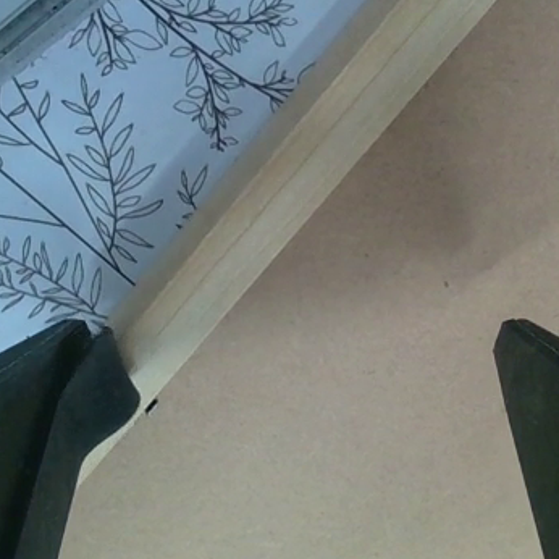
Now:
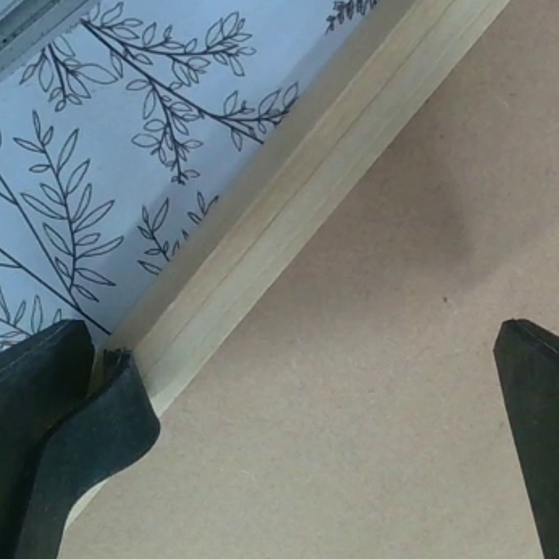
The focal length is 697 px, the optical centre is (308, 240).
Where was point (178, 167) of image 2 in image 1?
[218, 133]
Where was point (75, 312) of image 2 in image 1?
[113, 272]
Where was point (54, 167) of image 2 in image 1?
[98, 129]
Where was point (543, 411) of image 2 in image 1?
on the gripper
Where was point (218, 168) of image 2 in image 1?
[257, 137]
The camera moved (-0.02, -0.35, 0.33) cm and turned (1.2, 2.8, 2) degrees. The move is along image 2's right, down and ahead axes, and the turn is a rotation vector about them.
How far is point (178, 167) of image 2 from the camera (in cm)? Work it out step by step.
In image 1: (218, 133)
Lens distortion: small
With the camera's turn undone = (218, 133) rotated by (-1.2, -2.8, -2) degrees = (180, 151)
Parallax in y = 151 − 167 = -16 px
Pixels from centre = 151 − 240 = -89 px
Depth = (focal length × move down − pixels from centre × move ahead) / parallax = (697 × (-0.35) − (-89) × 0.33) / (-16) = (-243.95 − (-29.37)) / (-16) = -214.58 / (-16) = 13.4 cm
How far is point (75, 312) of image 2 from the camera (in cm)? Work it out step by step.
In image 1: (113, 272)
Lens distortion: small
With the camera's turn undone = (113, 272) rotated by (-1.2, -2.8, -2) degrees = (77, 295)
Parallax in y = 295 − 312 = -17 px
Pixels from centre = 295 − 240 = 55 px
Depth = (focal length × move down − pixels from centre × move ahead) / parallax = (697 × (-0.35) − 55 × 0.33) / (-17) = (-243.95 − 18.15) / (-17) = -262.1 / (-17) = 15.4 cm
